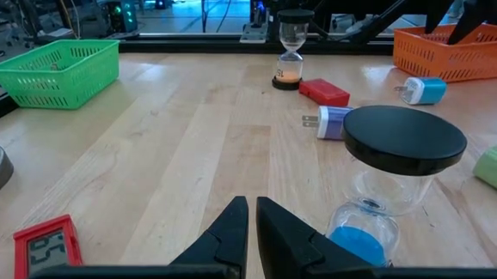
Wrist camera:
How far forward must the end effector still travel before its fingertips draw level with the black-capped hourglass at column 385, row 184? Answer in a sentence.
Measured along the approach axis, the fingertips are short of the black-capped hourglass at column 385, row 184 by 1.5 centimeters.
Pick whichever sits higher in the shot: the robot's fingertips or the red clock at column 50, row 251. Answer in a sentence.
The robot's fingertips are higher in the shot.
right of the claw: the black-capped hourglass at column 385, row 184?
yes
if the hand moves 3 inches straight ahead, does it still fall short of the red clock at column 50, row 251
no
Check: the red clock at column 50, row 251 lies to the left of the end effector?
yes
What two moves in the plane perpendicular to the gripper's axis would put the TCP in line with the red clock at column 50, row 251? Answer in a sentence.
Move the gripper 12.1 centimeters to the left and 6.1 centimeters down.
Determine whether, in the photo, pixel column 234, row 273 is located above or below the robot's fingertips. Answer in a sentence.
In the photo, pixel column 234, row 273 is below the robot's fingertips.
